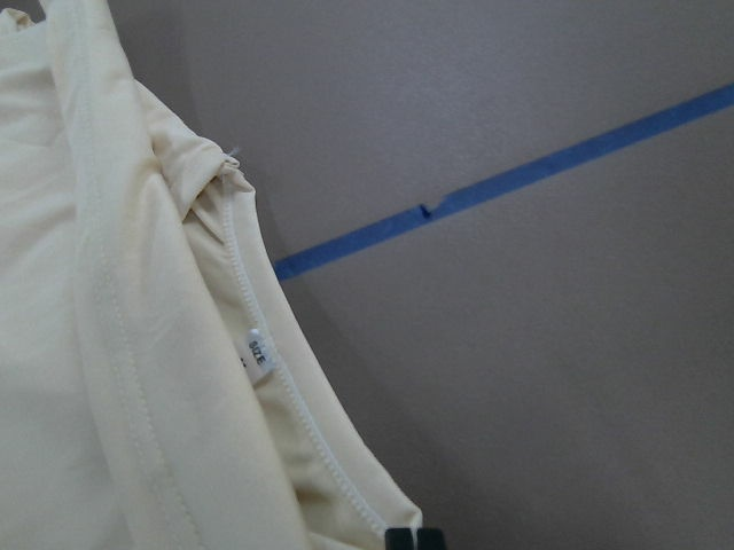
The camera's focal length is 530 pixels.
More than 20 cm between the camera and the spot at pixel 528,152? Answer yes or no.
=> yes
More than 37 cm between the camera and the spot at pixel 51,316? Answer yes or no.
=> no
More than 64 cm between the camera and the spot at pixel 189,124? Answer yes or no.
=> no
More than 10 cm between the camera and the spot at pixel 302,139? Answer yes or no.
=> yes
More than 10 cm between the camera and the spot at pixel 431,298? Answer yes or no.
=> yes
